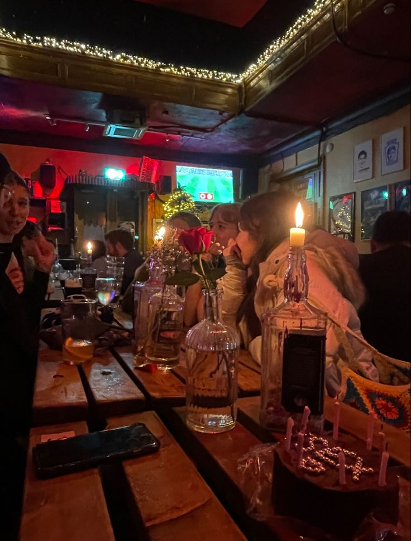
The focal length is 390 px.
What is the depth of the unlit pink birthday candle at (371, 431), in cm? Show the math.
Endpoints: (371, 415), (368, 450)
True size ~ 4.4 cm
Size in the image = sqrt((371 - 368)**2 + (450 - 415)**2) = 35 px
Depth = focal length * true size / size in the image = 390 * 4.4 / 35 = 49.0 cm
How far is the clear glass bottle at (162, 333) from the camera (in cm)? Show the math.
Endpoints: (169, 285), (161, 370)
True size ~ 21.3 cm
Size in the image = sqrt((169 - 161)**2 + (370 - 285)**2) = 85 px
Depth = focal length * true size / size in the image = 390 * 21.3 / 85 = 97.7 cm
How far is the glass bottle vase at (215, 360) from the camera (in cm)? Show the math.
Endpoints: (212, 289), (212, 433)
True size ~ 25.0 cm
Size in the image = 433 - 289 = 144 px
Depth = focal length * true size / size in the image = 390 * 25.0 / 144 = 67.7 cm
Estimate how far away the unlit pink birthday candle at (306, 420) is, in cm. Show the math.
Endpoints: (308, 406), (302, 433)
True size ~ 3.7 cm
Size in the image = sqrt((308 - 302)**2 + (433 - 406)**2) = 28 px
Depth = focal length * true size / size in the image = 390 * 3.7 / 28 = 51.5 cm
